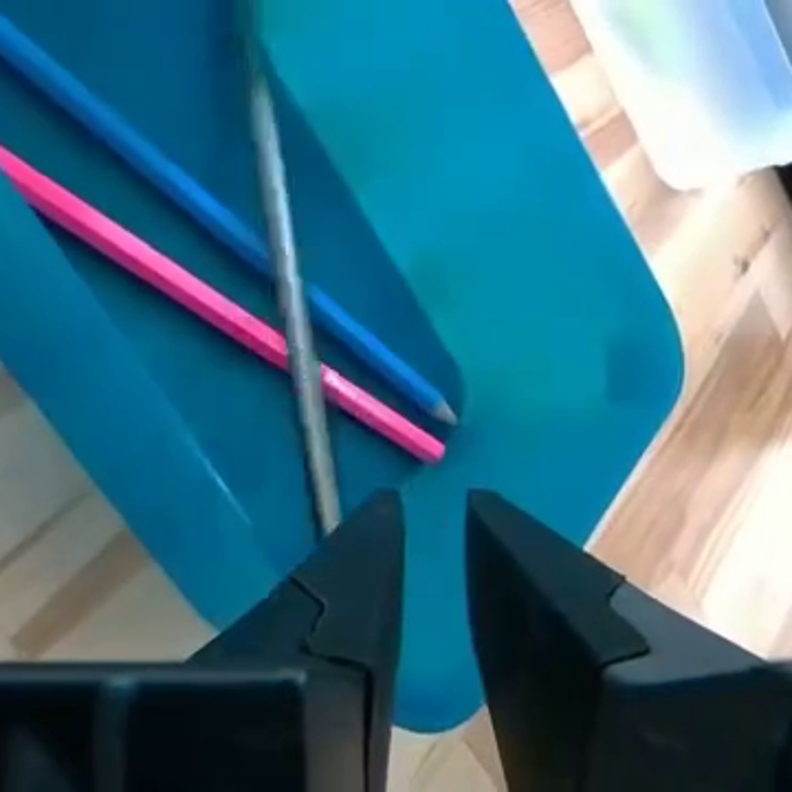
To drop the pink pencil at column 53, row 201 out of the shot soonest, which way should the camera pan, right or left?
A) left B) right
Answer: B
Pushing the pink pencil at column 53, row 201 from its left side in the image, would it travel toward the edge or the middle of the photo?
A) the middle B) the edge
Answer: A
